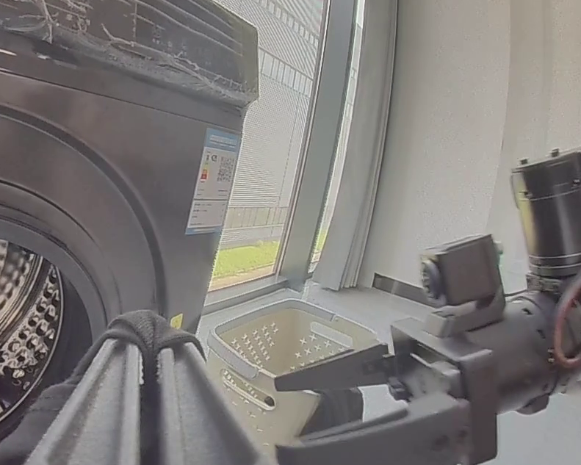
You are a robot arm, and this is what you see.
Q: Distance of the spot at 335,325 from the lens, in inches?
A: 33.1 in
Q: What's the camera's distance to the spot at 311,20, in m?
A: 1.854 m
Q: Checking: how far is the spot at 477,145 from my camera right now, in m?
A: 2.292 m
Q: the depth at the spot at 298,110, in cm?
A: 193.8 cm
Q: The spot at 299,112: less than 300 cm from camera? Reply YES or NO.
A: YES
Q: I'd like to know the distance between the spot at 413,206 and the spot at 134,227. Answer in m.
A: 2.312 m
